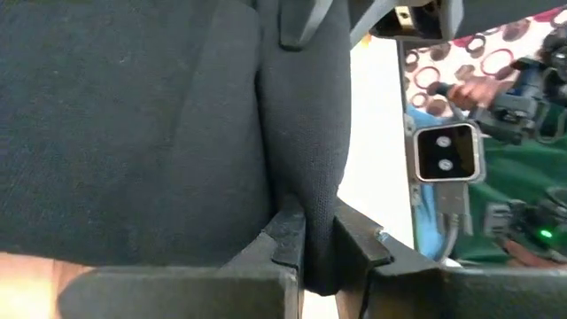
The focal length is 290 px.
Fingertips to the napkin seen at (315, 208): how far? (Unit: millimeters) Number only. 17
